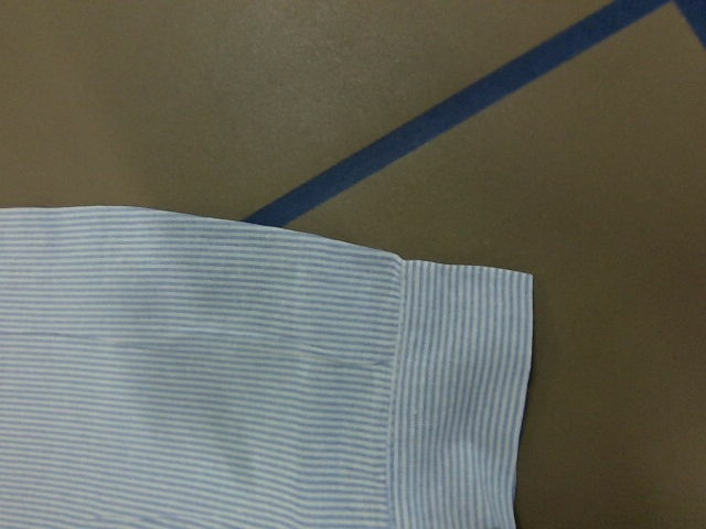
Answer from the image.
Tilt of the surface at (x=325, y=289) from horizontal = 3°
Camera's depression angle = 80°
